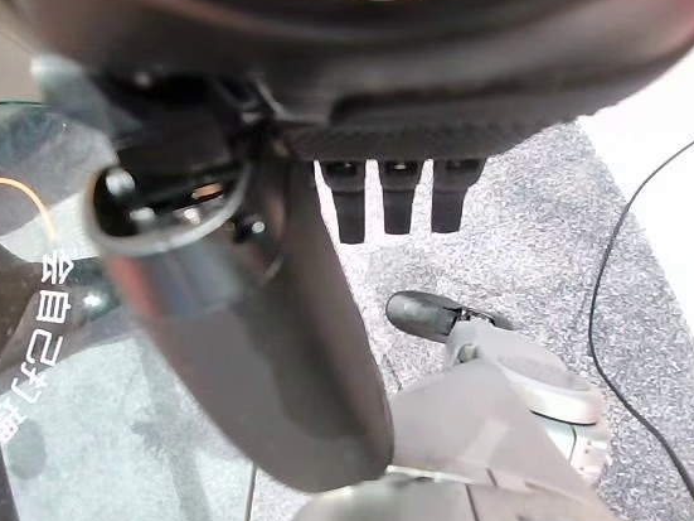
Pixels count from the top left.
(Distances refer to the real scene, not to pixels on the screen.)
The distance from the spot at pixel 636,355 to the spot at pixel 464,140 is 60 cm.
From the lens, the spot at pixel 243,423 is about 9 cm away.
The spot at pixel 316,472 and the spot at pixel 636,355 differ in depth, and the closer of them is the spot at pixel 316,472.
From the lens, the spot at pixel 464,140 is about 7 cm away.
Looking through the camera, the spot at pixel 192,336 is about 7 cm away.
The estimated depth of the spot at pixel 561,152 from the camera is 57 cm.
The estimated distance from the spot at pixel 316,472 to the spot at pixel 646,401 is 59 cm.
